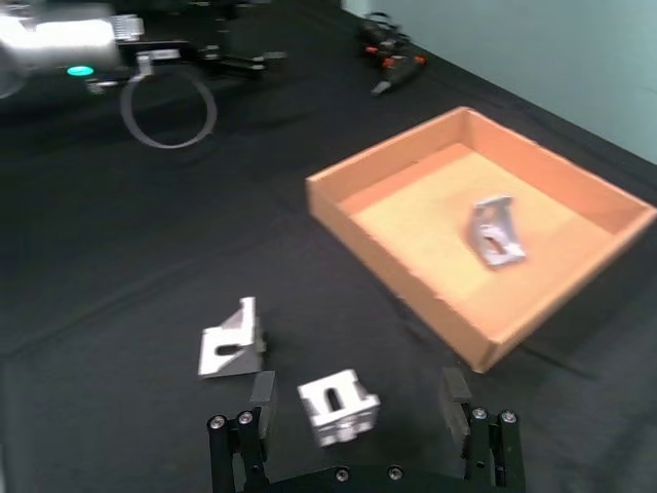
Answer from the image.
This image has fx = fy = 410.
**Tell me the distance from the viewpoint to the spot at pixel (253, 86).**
53.8 centimetres.

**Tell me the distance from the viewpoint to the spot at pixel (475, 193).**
39.0 centimetres.

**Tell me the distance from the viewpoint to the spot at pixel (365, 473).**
10.7 centimetres.

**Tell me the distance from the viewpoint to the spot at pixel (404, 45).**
53.2 centimetres.

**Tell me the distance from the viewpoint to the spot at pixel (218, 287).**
32.3 centimetres.

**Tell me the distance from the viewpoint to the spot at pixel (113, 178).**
41.5 centimetres.

